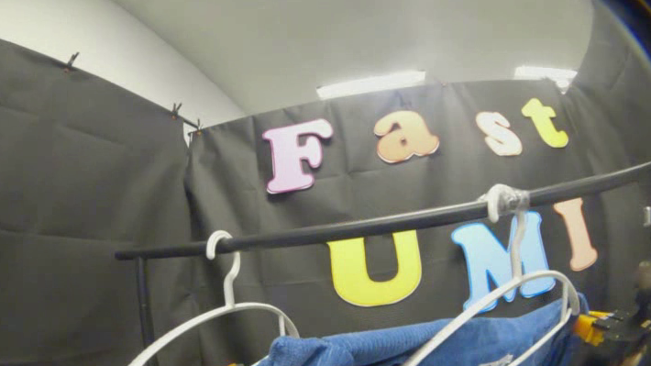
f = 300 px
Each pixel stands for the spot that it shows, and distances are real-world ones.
Between point (17, 251) and point (249, 276), how far is it? Roughly is fine. Say it as you would aloud. Answer: seventy-three centimetres
How far is point (144, 1) from where the picture was taken? Roughly is fine. Say it as you would aloud. Answer: one hundred thirty-one centimetres
Does point (249, 276) appear closer to the camera than point (236, 70) in this picture? Answer yes or no. Answer: yes
Compute the depth difference, point (403, 17) minus point (17, 251). Roughly is fine. Say it as you would aloud. Answer: one hundred sixty centimetres
If I'm looking through this camera, how far away is point (165, 4)? Roughly is fine. Say it as you would aloud. Answer: one hundred forty-one centimetres
Checking: how far is point (144, 1) from point (403, 17)? Roughly is fine. Say it as you would aloud. Answer: one hundred ninety centimetres
How far back from the lens is point (96, 288)? Roughly is fine. Say it as you would aloud. Answer: fifty-six centimetres
